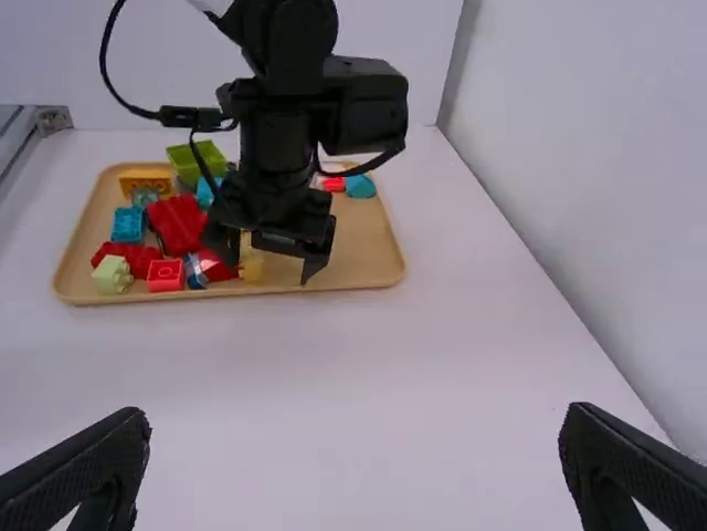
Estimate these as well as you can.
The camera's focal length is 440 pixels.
Question: To find the blue block at x=128, y=220 in a copy of this photo rotated 180 degrees, should you look on the left or right?
Answer: right

Question: Which side of the image is free of the blue block at x=128, y=220, left or right?
Answer: right

Question: To slide the green block at x=112, y=277 to the horizontal centre of the photo, which way should it move, right or left?
Answer: right

